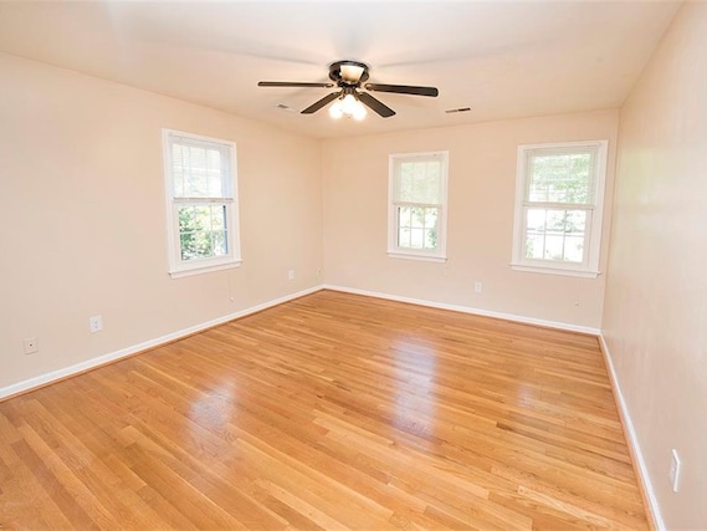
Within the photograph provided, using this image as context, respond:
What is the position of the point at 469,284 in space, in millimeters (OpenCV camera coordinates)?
(1481, 239, 4620)

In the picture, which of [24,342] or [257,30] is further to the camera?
[24,342]

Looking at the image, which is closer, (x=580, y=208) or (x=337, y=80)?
(x=337, y=80)

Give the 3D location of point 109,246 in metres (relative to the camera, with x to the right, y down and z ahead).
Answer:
(-2.12, -0.16, 3.16)

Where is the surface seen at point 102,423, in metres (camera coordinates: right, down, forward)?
(-1.59, 1.00, 2.30)

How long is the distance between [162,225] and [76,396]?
5.31ft

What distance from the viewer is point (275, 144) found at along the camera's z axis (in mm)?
4736

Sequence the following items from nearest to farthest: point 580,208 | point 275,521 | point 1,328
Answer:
point 275,521, point 1,328, point 580,208

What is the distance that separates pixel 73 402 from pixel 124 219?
1537mm

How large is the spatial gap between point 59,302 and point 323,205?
360 centimetres

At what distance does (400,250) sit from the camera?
514 cm

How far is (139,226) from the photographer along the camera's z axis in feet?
11.0

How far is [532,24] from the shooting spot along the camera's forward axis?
2033 mm

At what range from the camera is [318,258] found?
578 cm

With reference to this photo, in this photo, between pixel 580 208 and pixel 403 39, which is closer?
pixel 403 39

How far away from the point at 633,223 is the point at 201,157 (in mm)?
3965

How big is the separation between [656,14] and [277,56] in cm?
221

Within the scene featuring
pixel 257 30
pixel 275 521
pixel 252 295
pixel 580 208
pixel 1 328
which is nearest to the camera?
pixel 275 521

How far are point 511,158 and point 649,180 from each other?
2.10 meters

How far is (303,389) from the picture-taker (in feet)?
8.96

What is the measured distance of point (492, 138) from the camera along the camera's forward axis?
4232mm

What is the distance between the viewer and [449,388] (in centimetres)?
274

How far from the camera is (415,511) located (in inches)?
65.1
